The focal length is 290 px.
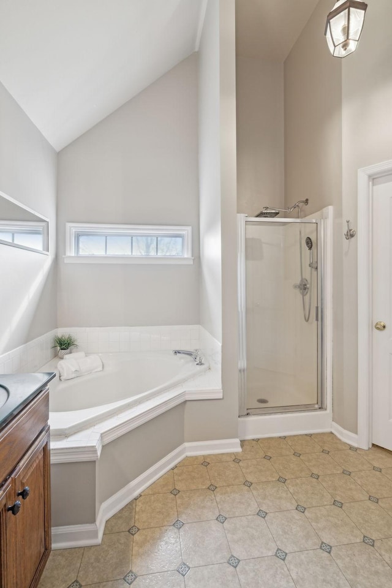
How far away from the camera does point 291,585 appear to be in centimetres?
124

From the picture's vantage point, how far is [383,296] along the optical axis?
217 centimetres

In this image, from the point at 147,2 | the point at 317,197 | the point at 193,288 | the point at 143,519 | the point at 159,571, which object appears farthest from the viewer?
the point at 193,288

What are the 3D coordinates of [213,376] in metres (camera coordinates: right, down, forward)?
(0.14, 0.67, 2.38)

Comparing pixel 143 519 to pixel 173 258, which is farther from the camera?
pixel 173 258

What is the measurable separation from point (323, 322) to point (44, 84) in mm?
2779

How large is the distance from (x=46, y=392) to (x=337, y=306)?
221 cm

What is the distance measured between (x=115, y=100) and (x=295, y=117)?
187 centimetres

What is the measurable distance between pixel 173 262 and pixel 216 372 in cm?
129

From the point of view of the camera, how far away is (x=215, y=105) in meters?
2.33

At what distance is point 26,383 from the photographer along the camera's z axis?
3.65ft

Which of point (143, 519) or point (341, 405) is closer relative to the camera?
point (143, 519)

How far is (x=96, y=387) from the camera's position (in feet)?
8.46

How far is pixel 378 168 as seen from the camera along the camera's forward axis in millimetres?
2078

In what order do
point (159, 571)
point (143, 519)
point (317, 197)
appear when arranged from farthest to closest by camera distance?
point (317, 197) → point (143, 519) → point (159, 571)

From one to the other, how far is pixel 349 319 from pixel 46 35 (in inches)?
109

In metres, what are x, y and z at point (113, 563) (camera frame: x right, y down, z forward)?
(-0.38, 1.23, 1.33)

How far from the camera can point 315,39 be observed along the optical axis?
2.77 meters

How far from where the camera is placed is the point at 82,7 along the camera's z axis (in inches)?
69.3

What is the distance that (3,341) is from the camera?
1.96 metres

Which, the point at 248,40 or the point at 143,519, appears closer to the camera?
the point at 143,519

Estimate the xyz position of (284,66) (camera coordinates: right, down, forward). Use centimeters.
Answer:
(103, -265, 342)

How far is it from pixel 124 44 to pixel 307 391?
322 cm
